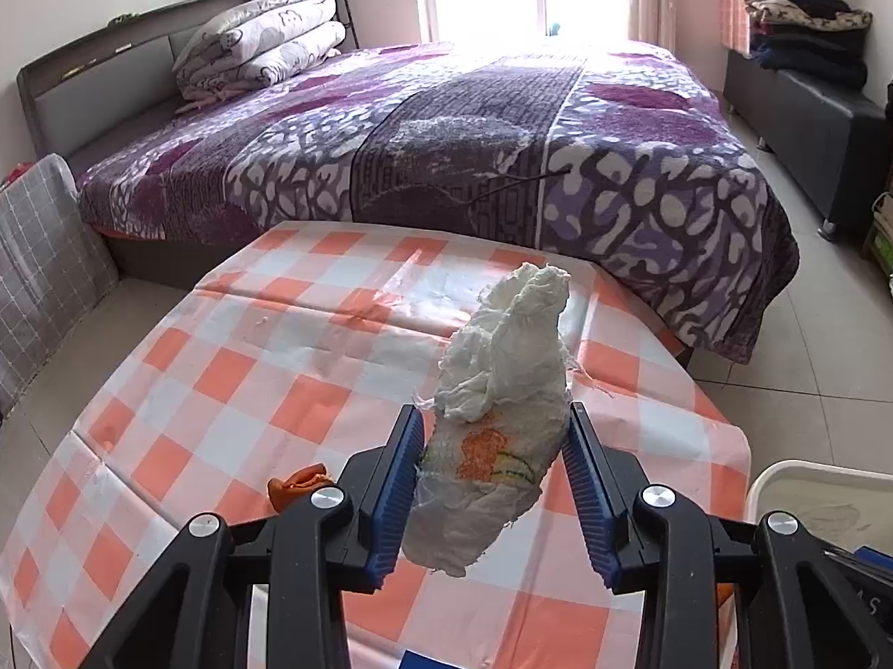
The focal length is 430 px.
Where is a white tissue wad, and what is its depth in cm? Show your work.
Location: (501, 393)
Endpoints: (434, 407), (564, 433)
Size in the image = sqrt((564 - 434)^2 + (433 - 407)^2) = 133 px
Real size ≈ 3.4 cm
Distance = focal length * real size / size in the image = 430 * 3.4 / 133 = 11.0 cm
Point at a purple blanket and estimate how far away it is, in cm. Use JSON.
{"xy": [609, 159], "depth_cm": 45.4}
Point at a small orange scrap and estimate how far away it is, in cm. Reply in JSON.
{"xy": [286, 487], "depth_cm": 24.4}
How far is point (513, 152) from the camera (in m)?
0.48
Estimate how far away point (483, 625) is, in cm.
19.6
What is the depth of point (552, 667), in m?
0.17
